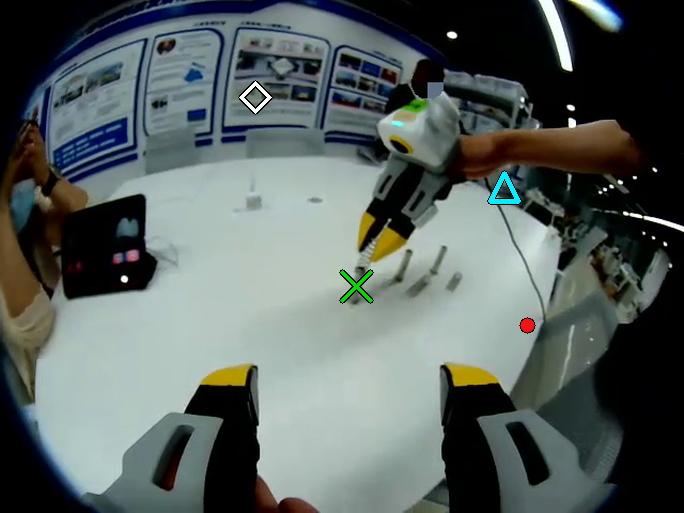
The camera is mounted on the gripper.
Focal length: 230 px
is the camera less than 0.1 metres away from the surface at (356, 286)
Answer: No
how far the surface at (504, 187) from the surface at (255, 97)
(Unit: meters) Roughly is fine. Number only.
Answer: 3.29
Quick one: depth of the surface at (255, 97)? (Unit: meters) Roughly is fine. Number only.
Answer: 1.53
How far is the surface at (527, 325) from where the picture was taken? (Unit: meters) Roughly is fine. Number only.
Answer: 0.32
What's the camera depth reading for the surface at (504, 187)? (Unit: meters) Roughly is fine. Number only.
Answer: 2.55
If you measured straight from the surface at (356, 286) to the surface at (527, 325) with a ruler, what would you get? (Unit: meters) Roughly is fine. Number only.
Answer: 0.35
